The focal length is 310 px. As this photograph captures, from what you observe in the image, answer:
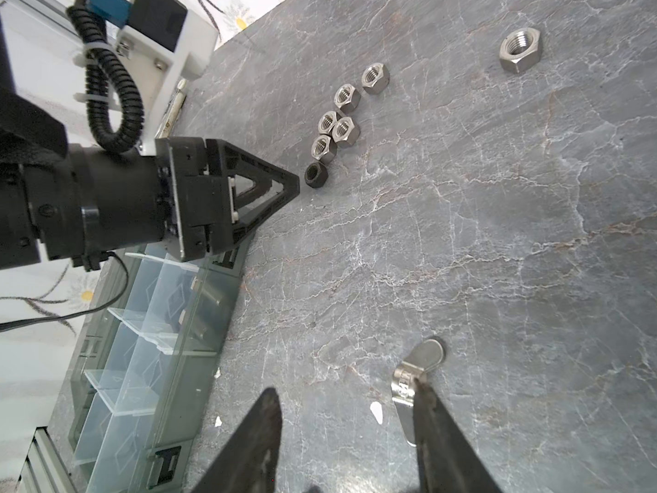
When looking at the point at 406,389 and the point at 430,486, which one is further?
the point at 406,389

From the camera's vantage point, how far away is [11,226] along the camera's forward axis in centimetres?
15.1

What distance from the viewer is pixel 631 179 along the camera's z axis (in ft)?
0.503

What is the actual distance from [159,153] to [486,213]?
0.657ft

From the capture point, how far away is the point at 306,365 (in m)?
0.262

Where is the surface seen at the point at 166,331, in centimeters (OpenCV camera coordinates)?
(-17.4, 8.5, 35.5)

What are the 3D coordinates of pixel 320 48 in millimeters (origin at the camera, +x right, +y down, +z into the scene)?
(-9, -227, 370)

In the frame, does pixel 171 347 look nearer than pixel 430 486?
No

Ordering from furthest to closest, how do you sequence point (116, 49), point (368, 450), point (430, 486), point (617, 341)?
point (368, 450) > point (116, 49) > point (617, 341) > point (430, 486)

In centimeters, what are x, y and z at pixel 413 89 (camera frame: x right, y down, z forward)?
(7.4, -12.8, 26.2)

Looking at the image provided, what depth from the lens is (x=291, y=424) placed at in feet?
0.846

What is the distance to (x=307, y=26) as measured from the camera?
1.323ft

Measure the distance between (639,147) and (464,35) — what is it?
0.153 metres

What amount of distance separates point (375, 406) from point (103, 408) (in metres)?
0.331

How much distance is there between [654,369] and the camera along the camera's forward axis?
135 mm

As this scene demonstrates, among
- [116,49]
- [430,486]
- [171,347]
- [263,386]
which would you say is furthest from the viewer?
[171,347]

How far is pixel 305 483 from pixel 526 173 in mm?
250

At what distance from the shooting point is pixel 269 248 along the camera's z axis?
0.332 metres

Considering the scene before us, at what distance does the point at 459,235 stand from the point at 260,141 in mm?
288

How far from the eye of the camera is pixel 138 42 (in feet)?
0.576

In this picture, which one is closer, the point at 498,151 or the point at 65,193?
the point at 65,193

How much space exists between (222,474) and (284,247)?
0.254 metres

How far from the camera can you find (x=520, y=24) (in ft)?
0.696
